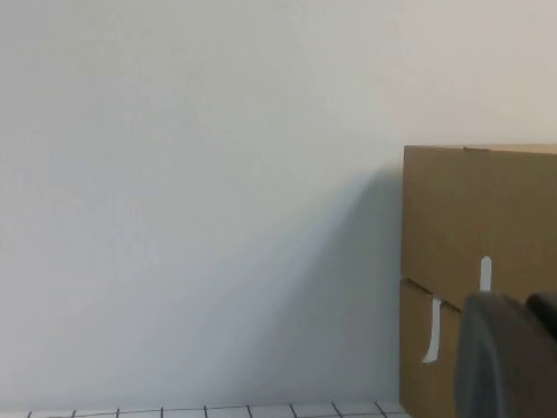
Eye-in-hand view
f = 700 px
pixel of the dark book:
no dark book in this image
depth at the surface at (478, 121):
606 millimetres
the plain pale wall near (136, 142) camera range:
567 millimetres
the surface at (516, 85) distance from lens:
607 millimetres
